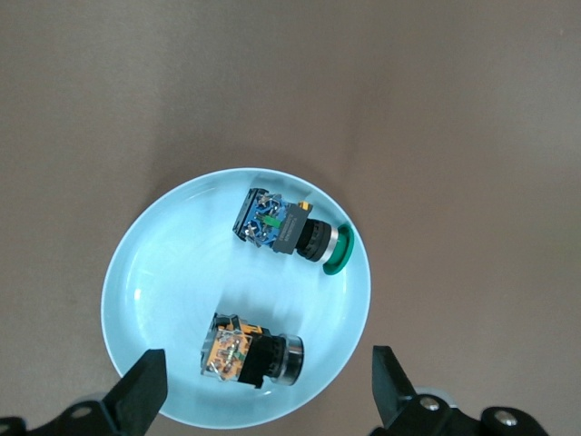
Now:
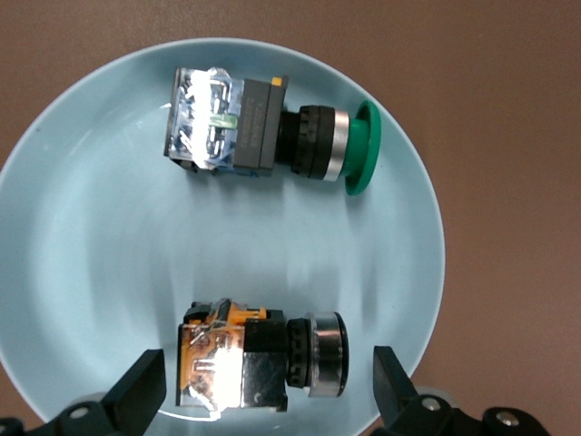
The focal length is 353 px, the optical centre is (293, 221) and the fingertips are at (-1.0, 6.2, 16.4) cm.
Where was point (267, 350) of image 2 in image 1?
[260, 352]
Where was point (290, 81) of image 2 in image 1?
[312, 207]
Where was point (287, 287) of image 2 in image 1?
[272, 315]
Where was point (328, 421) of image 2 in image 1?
[276, 400]
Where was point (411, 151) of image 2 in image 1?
[364, 260]
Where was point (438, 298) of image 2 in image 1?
[356, 341]
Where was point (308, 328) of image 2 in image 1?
[283, 343]
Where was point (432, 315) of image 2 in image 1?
[350, 350]
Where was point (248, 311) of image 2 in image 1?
[249, 326]
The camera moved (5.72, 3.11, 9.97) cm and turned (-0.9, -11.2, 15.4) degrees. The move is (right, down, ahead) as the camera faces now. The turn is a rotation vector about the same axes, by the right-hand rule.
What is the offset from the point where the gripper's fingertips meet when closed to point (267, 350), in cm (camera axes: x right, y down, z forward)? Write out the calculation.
Match in image 1: (260, 352)
Lens distortion: small
Corrected for the turn = (260, 352) rotated by (0.9, 11.2, -15.4) degrees = (364, 342)
Shift in x = 364 - 267 = 97 px
Pixels from centre = 364 - 293 = 71 px
Depth = (focal length * move right - pixels from centre * move ahead) / shift = (353 * 5.72 - 71 * 9.97) / 97 = (2019.16 - 707.87) / 97 = 1311.29 / 97 = 13.5 cm
Right of the camera = (x - centre x) * depth / focal length = (267 - 293) * 13.5 / 353 = -1.0 cm
Down from the camera = (y - centre y) * depth / focal length = (350 - 221) * 13.5 / 353 = 4.9 cm
Offset = (right, down, depth) - fingertips = (-1.0, 4.9, 13.5) - (-1.0, 6.2, 16.4) = (0.0, -1.3, -2.9) cm
If I closed now, would that point be between the fingertips? maybe
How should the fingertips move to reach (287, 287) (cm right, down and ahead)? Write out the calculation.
Match in image 1: (272, 315)
Lens distortion: small
Corrected for the turn = (272, 315) rotated by (0.9, 11.2, -15.4) degrees = (366, 303)
Shift in x = 366 - 287 = 79 px
Pixels from centre = 366 - 293 = 73 px
Depth = (focal length * move right - pixels from centre * move ahead) / shift = (353 * 5.72 - 73 * 9.97) / 79 = (2019.16 - 727.81) / 79 = 1291.35 / 79 = 16.3 cm
Right of the camera = (x - centre x) * depth / focal length = (287 - 293) * 16.3 / 353 = -0.3 cm
Down from the camera = (y - centre y) * depth / focal length = (287 - 221) * 16.3 / 353 = 3.0 cm
Offset = (right, down, depth) - fingertips = (-0.3, 3.0, 16.3) - (-1.0, 6.2, 16.4) = (0.7, -3.2, -0.1) cm
If I closed now, would that point be between the fingertips? no
